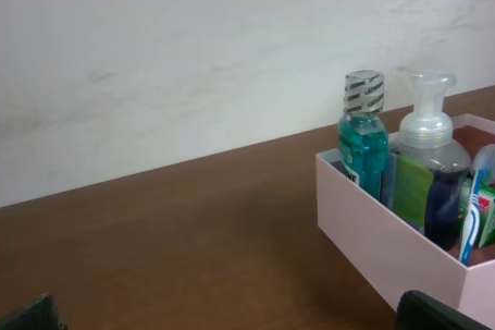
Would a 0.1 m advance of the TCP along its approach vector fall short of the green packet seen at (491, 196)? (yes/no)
yes

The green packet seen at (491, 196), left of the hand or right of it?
right

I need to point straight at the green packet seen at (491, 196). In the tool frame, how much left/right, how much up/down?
right: 0.234 m and down: 0.075 m

